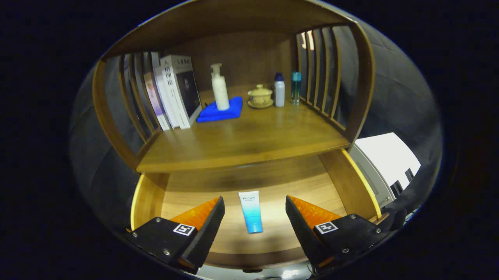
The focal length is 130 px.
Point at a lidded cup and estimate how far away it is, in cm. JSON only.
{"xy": [260, 95], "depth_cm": 37.1}
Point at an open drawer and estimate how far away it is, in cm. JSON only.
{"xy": [250, 187], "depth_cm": 30.9}
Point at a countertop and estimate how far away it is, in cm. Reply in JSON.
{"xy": [241, 143], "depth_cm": 27.7}
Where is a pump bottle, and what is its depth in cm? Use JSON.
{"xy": [219, 87], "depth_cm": 34.5}
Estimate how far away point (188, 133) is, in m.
0.327
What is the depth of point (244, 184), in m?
0.315
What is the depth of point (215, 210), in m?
0.107
